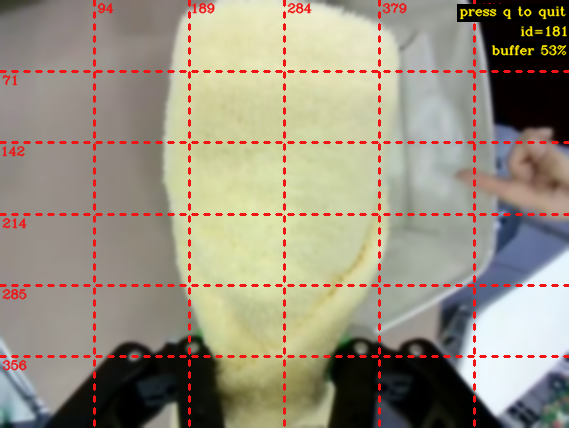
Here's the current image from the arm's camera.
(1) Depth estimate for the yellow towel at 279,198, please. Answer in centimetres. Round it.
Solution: roughly 9 centimeters
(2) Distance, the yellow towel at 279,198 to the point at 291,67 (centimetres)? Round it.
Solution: roughly 3 centimeters
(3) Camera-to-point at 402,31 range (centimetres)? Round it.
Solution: roughly 35 centimeters
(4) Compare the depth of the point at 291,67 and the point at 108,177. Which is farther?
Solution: the point at 108,177
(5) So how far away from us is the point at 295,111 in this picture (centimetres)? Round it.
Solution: roughly 8 centimeters
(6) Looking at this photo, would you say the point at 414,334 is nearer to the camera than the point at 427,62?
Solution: no
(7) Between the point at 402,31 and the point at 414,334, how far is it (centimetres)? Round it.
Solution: roughly 44 centimeters
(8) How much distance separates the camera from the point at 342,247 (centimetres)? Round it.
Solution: roughly 10 centimeters
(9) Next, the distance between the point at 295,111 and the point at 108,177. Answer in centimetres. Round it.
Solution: roughly 28 centimeters
